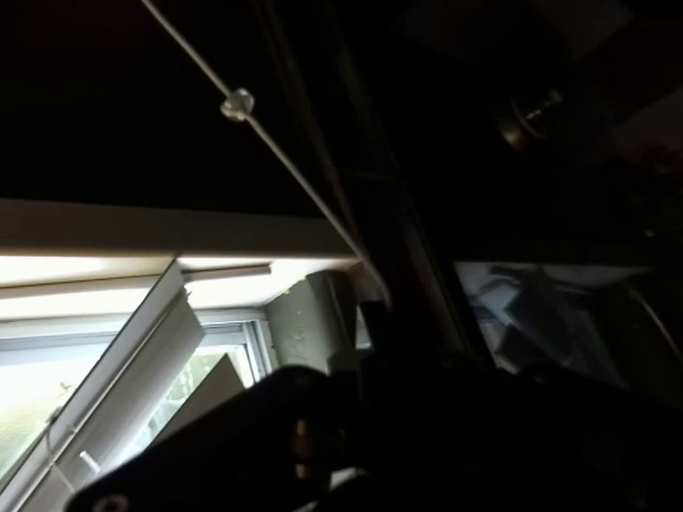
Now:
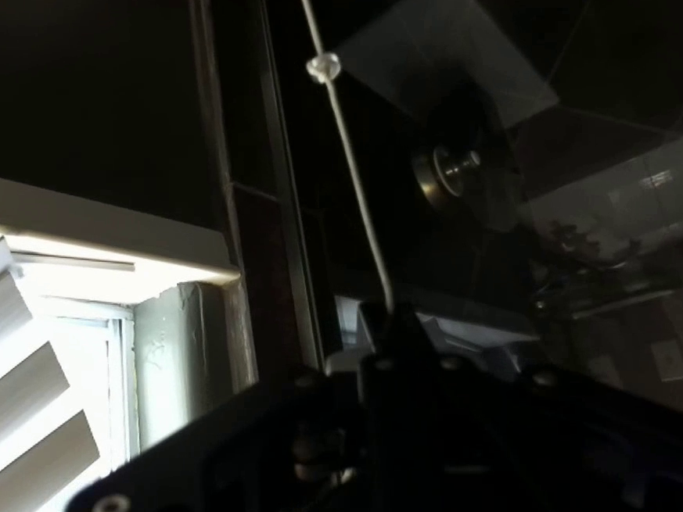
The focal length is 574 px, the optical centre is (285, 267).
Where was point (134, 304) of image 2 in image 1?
[265, 304]
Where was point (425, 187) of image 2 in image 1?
[510, 137]
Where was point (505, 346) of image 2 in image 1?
[619, 283]
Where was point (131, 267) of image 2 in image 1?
[268, 268]
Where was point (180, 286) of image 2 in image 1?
[309, 278]
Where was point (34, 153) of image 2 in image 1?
[166, 178]
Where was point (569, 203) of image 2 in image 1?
[656, 123]
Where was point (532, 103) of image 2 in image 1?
[604, 27]
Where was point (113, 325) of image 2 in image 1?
[248, 328]
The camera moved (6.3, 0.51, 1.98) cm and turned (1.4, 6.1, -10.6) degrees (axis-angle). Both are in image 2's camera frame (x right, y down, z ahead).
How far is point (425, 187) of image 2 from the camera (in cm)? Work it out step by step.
In image 1: (510, 137)
Lens distortion: small
Without the rotation = (510, 137) rotated by (-1.4, -6.1, 10.6) degrees = (459, 192)
Disparity in x = 459 - 425 = 34 px
Pixels from centre = 459 - 285 = 174 px
Depth = (focal length × move right - pixels from centre × move ahead) / disparity = (574 × 6.3 - 174 × 1.98) / 34 = (3616.2 - 344.52) / 34 = 3271.68 / 34 = 96.2 cm
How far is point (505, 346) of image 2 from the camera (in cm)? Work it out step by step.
In image 1: (619, 283)
Lens distortion: small
Without the rotation = (619, 283) rotated by (-1.4, -6.1, 10.6) degrees = (533, 348)
Disparity in x = 533 - 505 = 28 px
Pixels from centre = 533 - 285 = 248 px
Depth = (focal length × move right - pixels from centre × move ahead) / disparity = (574 × 6.3 - 248 × 1.98) / 28 = (3616.2 - 491.04) / 28 = 3125.16 / 28 = 111.6 cm
